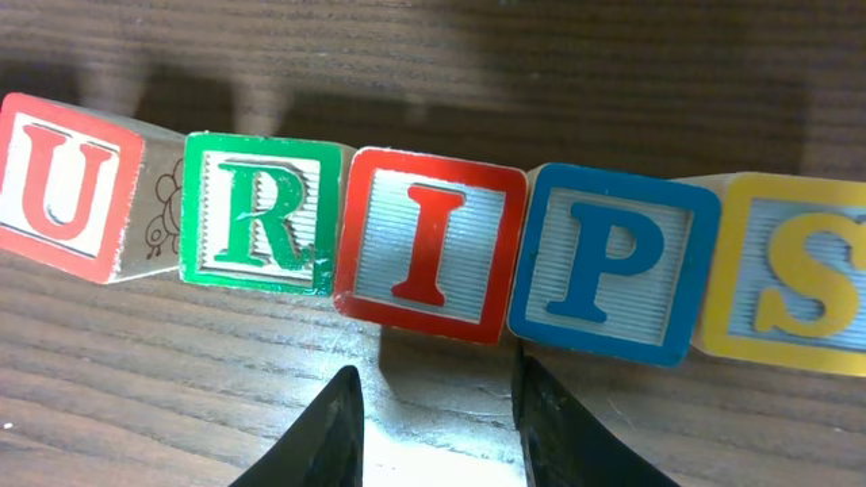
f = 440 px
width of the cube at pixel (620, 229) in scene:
1.2 inches
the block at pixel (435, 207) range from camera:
2.9 inches
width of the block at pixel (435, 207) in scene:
1.2 inches
